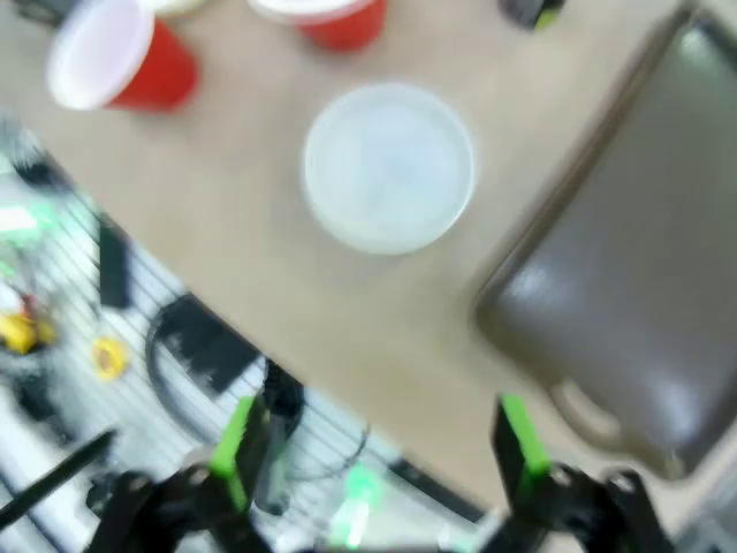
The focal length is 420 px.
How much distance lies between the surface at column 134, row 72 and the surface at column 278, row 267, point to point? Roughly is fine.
About 19 centimetres
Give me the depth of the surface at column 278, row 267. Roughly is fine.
About 33 centimetres
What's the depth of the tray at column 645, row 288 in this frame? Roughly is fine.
About 29 centimetres
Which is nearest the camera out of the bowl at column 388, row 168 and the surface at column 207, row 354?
The bowl at column 388, row 168
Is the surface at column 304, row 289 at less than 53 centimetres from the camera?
Yes
